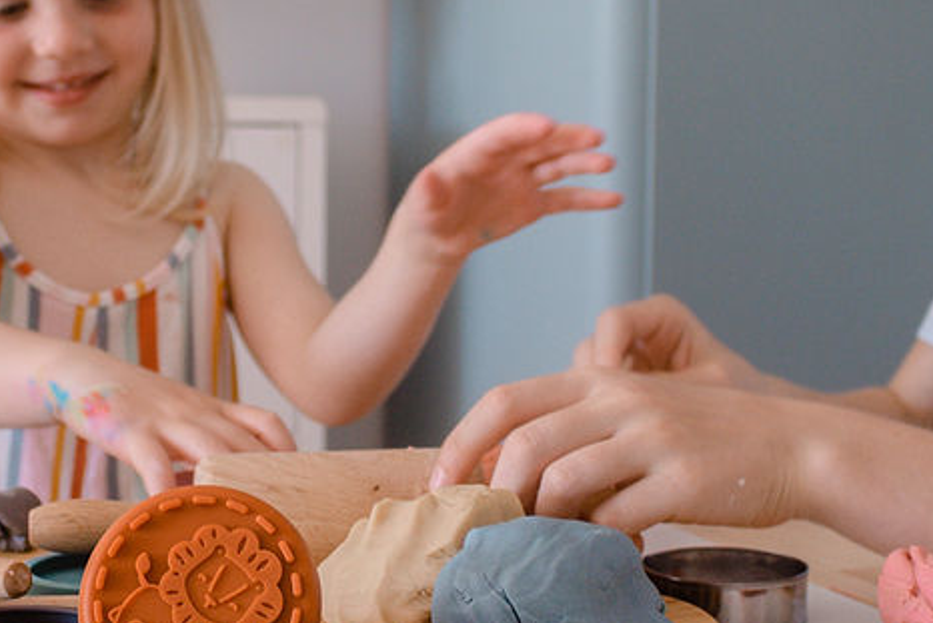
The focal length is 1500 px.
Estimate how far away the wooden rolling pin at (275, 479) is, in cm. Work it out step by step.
Endpoints: (32, 510), (413, 497)
True size ≈ 16.3 cm
Size in the image = √((413 - 32)² + (510 - 497)²) = 381 px
Distance from the camera = focal length × true size / size in the image = 1500 × 16.3 / 381 = 64.2 cm
